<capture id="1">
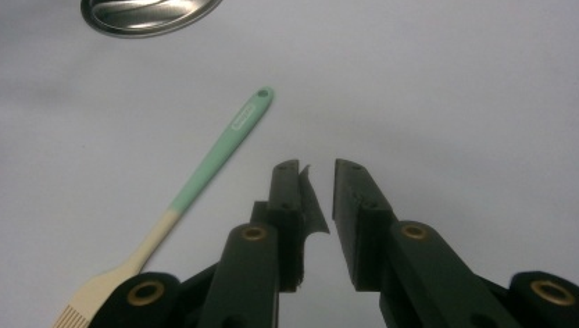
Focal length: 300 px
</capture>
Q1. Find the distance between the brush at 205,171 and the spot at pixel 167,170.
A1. about 2.9 cm

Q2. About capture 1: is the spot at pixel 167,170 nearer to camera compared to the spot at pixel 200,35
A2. yes

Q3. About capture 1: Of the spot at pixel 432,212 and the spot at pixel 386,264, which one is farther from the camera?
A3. the spot at pixel 432,212

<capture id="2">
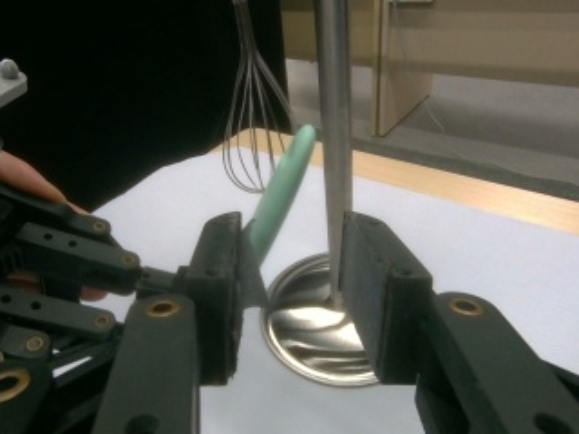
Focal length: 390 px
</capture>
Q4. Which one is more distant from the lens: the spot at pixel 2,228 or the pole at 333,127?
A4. the pole at 333,127

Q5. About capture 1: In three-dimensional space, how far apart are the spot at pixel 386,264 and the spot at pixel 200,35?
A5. about 26.0 cm

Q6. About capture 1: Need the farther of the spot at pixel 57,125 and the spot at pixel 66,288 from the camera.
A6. the spot at pixel 57,125

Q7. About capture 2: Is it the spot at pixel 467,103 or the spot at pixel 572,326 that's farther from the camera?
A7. the spot at pixel 467,103

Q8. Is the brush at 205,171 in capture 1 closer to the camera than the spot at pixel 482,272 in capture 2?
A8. yes

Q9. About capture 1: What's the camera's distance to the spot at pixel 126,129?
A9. about 22.3 cm

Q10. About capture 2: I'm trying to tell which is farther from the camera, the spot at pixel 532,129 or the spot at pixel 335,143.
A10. the spot at pixel 532,129

